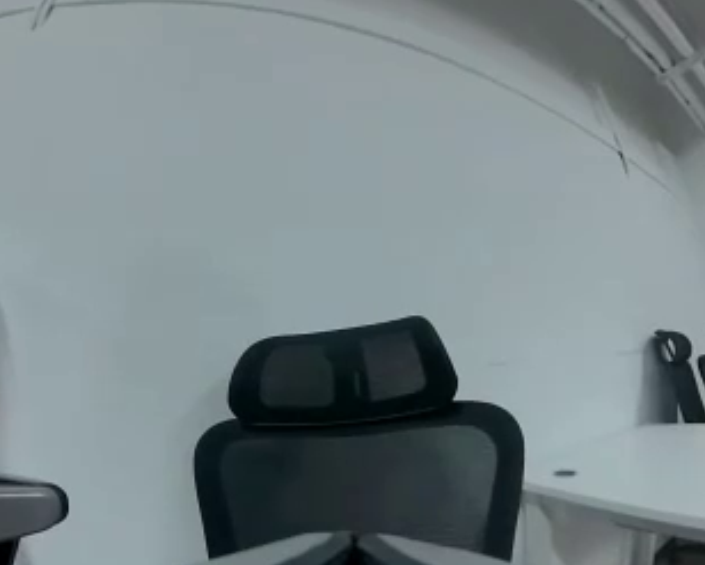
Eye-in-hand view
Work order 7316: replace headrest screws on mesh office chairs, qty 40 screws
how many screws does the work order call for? 40 screws
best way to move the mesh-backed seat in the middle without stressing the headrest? push by the main backrest frame
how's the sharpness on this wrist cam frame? soft, a bit blurry
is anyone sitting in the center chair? No, the center chair is empty.
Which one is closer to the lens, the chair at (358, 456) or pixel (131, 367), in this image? The chair at (358, 456).
